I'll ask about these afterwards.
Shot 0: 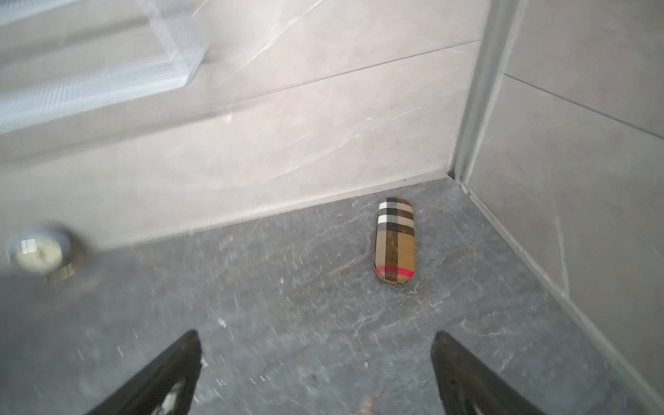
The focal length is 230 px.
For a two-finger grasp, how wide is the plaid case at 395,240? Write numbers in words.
six centimetres
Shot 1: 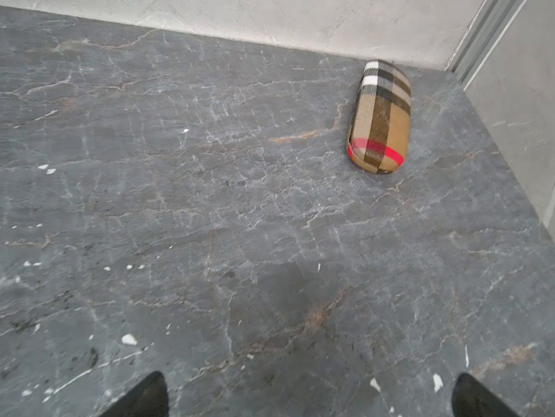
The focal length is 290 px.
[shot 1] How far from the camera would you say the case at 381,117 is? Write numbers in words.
twenty-nine centimetres
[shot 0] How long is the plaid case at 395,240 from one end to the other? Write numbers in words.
fourteen centimetres
